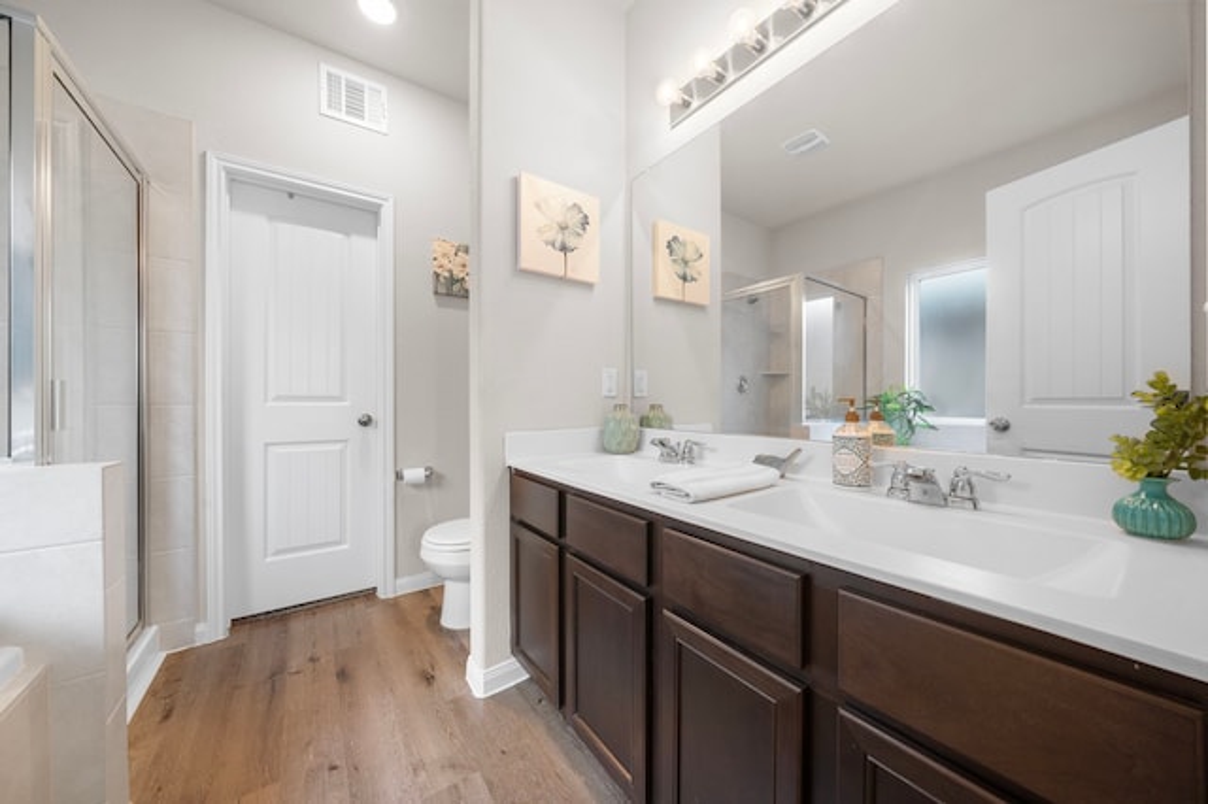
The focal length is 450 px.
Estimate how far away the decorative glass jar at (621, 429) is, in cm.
176.2
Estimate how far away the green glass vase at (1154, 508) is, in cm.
71.7
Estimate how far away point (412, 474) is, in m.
2.355
